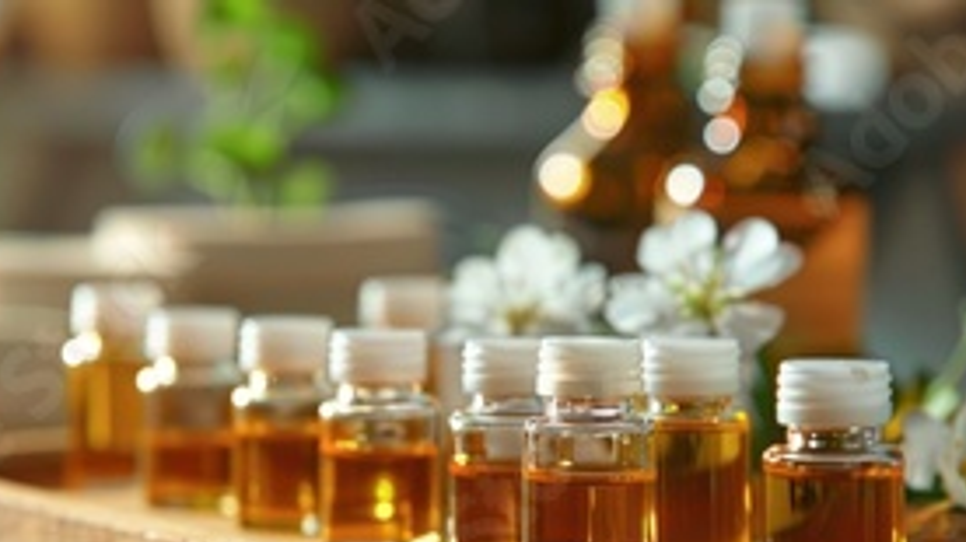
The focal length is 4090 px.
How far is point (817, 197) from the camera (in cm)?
98.8
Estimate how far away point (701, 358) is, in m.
0.778
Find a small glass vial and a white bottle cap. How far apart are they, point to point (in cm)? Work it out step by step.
Small glass vial: at (589, 480), depth ~ 75.6 cm
White bottle cap: at (834, 393), depth ~ 74.7 cm
Difference across the image ~ 4.7 cm
Depth difference = 75.6 - 74.7 = 0.9 cm
Total distance = sqrt(difference across the image**2 + depth difference**2) = sqrt(4.7**2 + 0.9**2) = 4.8 cm
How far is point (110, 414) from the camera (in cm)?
99.0
